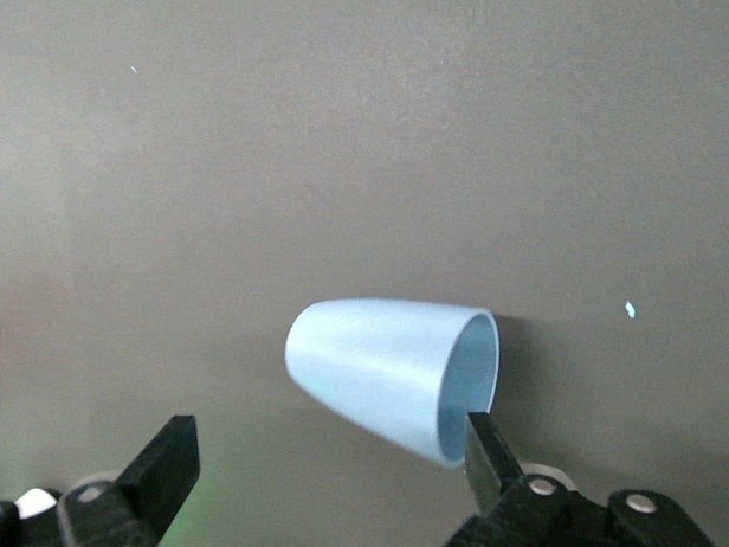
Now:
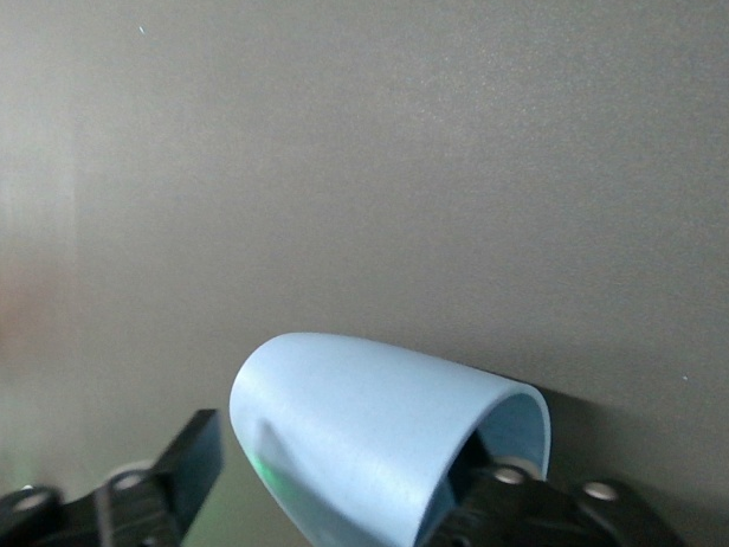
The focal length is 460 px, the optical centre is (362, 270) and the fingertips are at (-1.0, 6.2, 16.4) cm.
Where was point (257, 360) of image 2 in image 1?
[301, 326]
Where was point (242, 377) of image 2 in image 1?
[292, 340]
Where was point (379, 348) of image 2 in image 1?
[390, 303]
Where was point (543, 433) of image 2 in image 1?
[494, 343]
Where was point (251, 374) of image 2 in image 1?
[300, 337]
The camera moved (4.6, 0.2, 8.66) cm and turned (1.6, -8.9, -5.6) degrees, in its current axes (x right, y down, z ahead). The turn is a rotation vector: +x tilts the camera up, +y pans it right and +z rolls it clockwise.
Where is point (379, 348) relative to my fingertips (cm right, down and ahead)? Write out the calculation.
Match in image 1: (390, 303)
Lens distortion: small
Without the rotation = (390, 303) rotated by (-1.6, 8.9, 5.6) degrees = (459, 323)
Parallax in x = 459 − 379 = 80 px
Pixels from centre = 459 − 362 = 97 px
Depth = (focal length × move right − pixels from centre × move ahead) / parallax = (460 × 4.6 − 97 × 8.66) / 80 = (2116 − 840.02) / 80 = 1275.98 / 80 = 15.9 cm
Right of the camera = (x − centre x) × depth / focal length = (379 − 362) × 15.9 / 460 = 0.6 cm
Down from the camera = (y − centre y) × depth / focal length = (348 − 270) × 15.9 / 460 = 2.7 cm
Offset = (right, down, depth) − fingertips = (0.6, 2.7, 15.9) − (-1.0, 6.2, 16.4) = (1.6, -3.5, -0.5) cm
Between the fingers? no
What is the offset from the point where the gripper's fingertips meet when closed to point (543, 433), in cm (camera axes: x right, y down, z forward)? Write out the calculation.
Match in image 1: (494, 343)
Lens distortion: small
Without the rotation = (494, 343) rotated by (-1.6, 8.9, 5.6) degrees = (567, 378)
Parallax in y = 378 − 433 = -55 px
Pixels from centre = 378 − 270 = 108 px
Depth = (focal length × move down − pixels from centre × move ahead) / parallax = (460 × 0.2 − 108 × 8.66) / (-55) = (92 − 935.28) / (-55) = -843.28 / (-55) = 15.3 cm
Right of the camera = (x − centre x) × depth / focal length = (543 − 362) × 15.3 / 460 = 6.0 cm
Down from the camera = (y − centre y) × depth / focal length = (433 − 270) × 15.3 / 460 = 5.4 cm
Offset = (right, down, depth) − fingertips = (6.0, 5.4, 15.3) − (-1.0, 6.2, 16.4) = (7.0, -0.8, -1.1) cm
Between the fingers? no
